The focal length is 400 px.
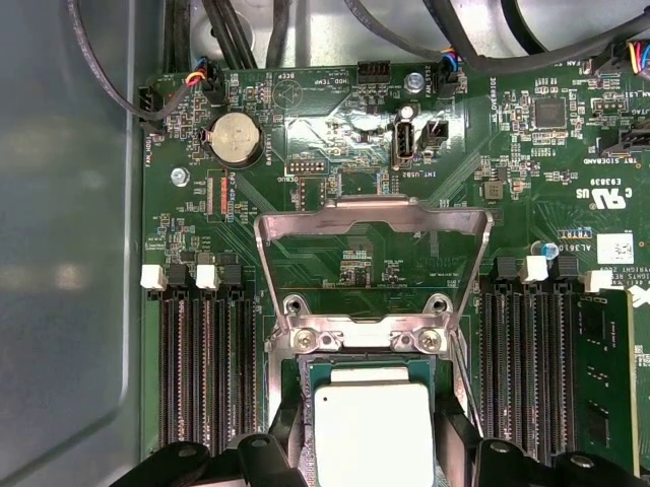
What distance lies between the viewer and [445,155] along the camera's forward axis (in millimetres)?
157

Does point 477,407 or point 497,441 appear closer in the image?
point 497,441

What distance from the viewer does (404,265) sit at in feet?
0.511

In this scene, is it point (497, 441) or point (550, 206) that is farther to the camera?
point (550, 206)

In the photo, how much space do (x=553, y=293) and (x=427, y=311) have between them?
0.147 ft

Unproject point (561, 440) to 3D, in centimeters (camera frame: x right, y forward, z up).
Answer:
(8.7, 14.5, -6.9)

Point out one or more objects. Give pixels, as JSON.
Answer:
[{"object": "cpu cover", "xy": [371, 215]}]

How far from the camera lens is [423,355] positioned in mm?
149

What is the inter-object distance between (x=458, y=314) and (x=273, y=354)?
0.235 feet

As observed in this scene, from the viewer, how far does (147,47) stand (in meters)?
0.169

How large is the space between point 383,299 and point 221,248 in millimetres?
67

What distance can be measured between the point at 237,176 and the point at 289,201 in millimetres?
24

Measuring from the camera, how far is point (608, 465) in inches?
3.57

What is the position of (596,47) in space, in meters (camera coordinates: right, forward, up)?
(0.101, 0.147, 0.076)

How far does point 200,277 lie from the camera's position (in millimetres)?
143

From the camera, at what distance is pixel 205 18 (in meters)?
0.181

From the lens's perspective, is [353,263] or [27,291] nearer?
[27,291]

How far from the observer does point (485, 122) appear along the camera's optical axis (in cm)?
15.6
